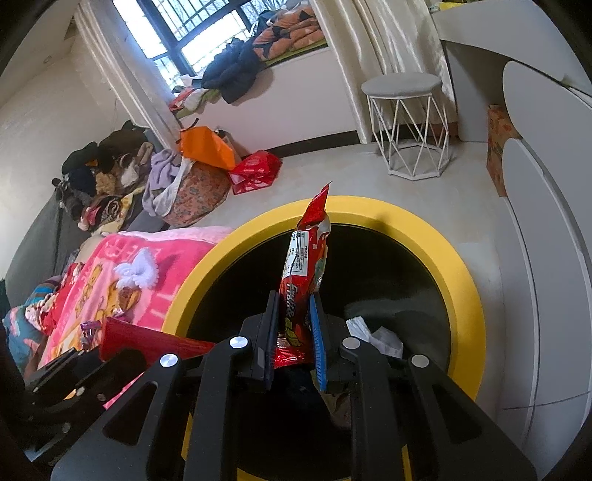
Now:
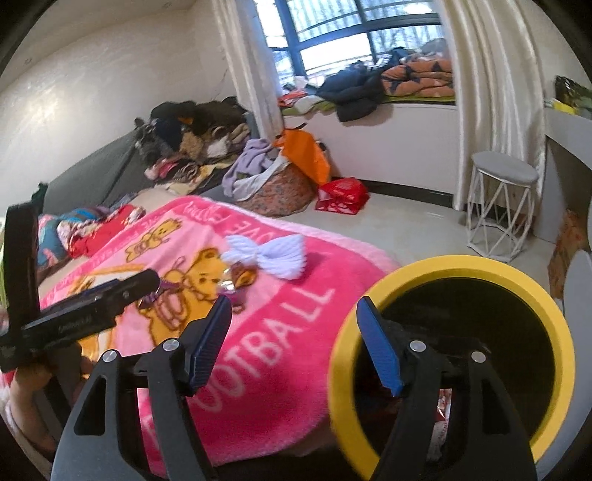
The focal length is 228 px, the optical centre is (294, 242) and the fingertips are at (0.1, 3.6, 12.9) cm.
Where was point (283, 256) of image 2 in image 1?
[145, 270]
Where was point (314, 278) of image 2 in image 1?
[168, 280]
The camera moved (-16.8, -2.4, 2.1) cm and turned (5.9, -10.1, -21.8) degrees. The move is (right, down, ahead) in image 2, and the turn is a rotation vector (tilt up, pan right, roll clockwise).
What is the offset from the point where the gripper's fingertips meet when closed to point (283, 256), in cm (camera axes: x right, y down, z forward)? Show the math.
In image 1: (145, 270)
Lens distortion: too large to triangulate
Depth by eye ~ 30.8 cm
Right of the camera = (x - centre x) * depth / focal length = (283 - 294) * 30.8 / 228 = -1.5 cm
Down from the camera = (y - centre y) * depth / focal length = (256 - 242) * 30.8 / 228 = 1.9 cm
From the fingertips = (right, down, depth) - fingertips = (-1.5, 1.9, 30.8) - (0.1, 3.6, 12.9) = (-1.6, -1.7, 17.9) cm
Is that point where the fingertips would close? no
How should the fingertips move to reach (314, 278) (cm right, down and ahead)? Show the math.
In image 1: (168, 280)
Lens distortion: too large to triangulate
Depth by eye ~ 29.2 cm
Right of the camera = (x - centre x) * depth / focal length = (314 - 294) * 29.2 / 228 = 2.6 cm
Down from the camera = (y - centre y) * depth / focal length = (278 - 242) * 29.2 / 228 = 4.6 cm
From the fingertips = (right, down, depth) - fingertips = (2.6, 4.6, 29.2) - (0.1, 3.6, 12.9) = (2.5, 1.0, 16.3) cm
Is that point where the fingertips would close? no
